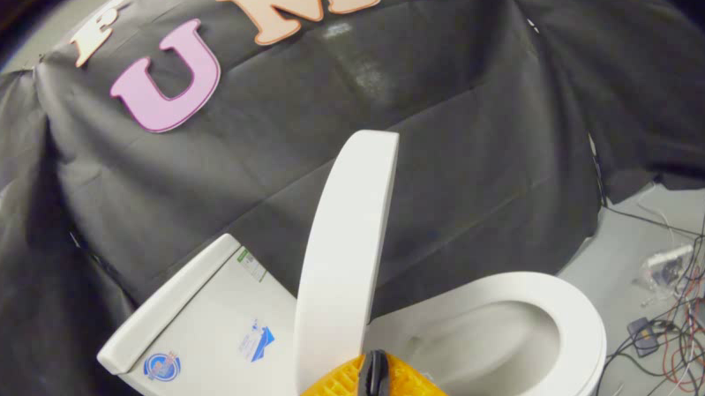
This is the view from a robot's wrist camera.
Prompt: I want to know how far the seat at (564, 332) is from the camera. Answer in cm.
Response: ~24.3 cm

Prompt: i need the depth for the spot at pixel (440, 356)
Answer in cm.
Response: ~39.6 cm

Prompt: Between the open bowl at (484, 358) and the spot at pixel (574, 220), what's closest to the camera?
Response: the open bowl at (484, 358)

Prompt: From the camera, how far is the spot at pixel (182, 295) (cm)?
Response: ~30.3 cm

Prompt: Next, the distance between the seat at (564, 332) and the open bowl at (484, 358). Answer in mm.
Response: ~164 mm

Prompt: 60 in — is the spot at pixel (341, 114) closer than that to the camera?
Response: yes

